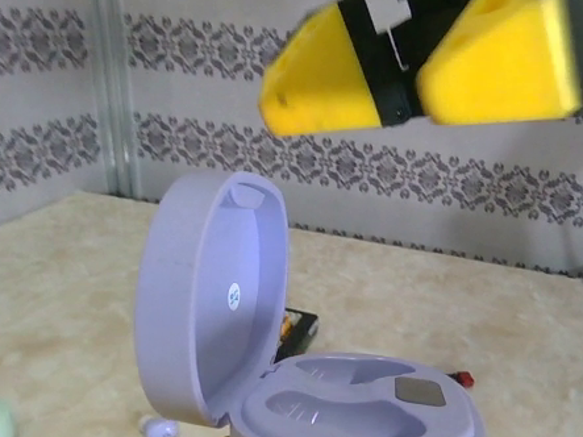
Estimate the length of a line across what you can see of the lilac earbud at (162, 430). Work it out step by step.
Real span ≈ 2.4 cm
Edge pixels: (141, 430), (178, 430)
Span in the image = 178 - 141 = 37 px
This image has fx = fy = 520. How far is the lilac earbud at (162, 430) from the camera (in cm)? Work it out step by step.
Depth = focal length · real span / span in the image = 520 · 2.4 / 37 = 33.7 cm
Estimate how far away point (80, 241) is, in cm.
60.5
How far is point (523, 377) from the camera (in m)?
0.45
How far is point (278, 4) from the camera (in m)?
0.67
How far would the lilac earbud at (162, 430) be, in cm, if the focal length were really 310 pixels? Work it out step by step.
Depth = focal length · real span / span in the image = 310 · 2.4 / 37 = 20.1 cm
